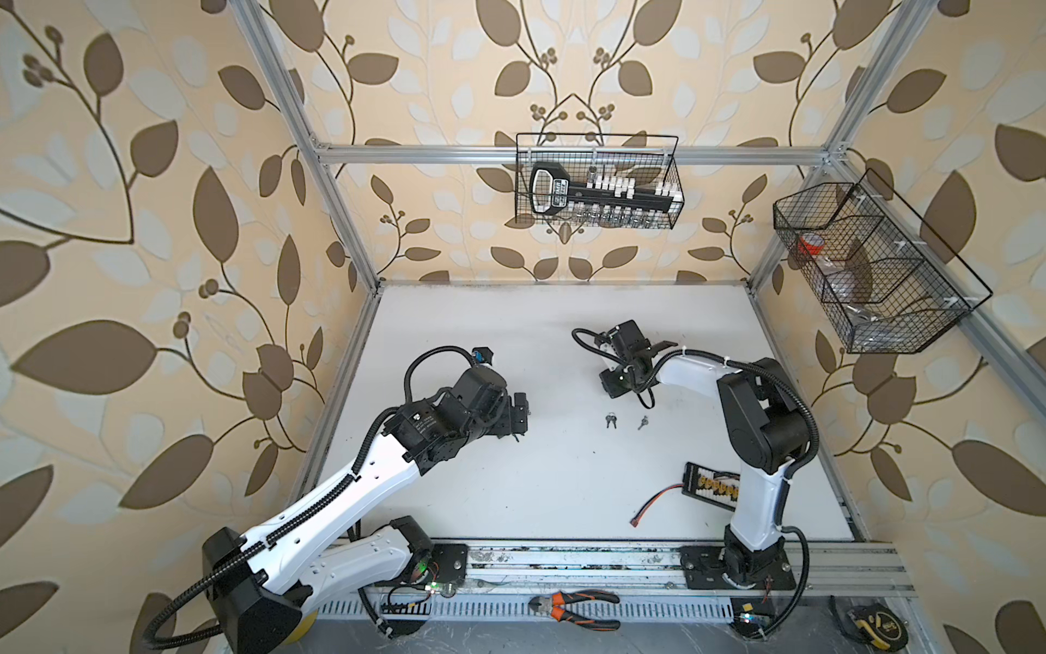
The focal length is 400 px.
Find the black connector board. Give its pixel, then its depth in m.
(714, 487), 0.828 m
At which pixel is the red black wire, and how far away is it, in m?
(635, 522), 0.804 m
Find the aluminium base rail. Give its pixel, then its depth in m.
(642, 580), 0.741 m
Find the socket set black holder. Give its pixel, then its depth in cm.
(612, 195), 84.6 cm
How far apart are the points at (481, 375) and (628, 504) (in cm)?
48.8
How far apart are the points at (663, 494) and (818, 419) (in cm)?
47.6
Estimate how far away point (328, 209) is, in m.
1.04
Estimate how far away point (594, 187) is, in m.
0.84
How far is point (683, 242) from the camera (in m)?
1.15
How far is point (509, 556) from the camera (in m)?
0.77
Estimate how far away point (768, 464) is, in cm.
51.9
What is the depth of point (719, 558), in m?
0.76
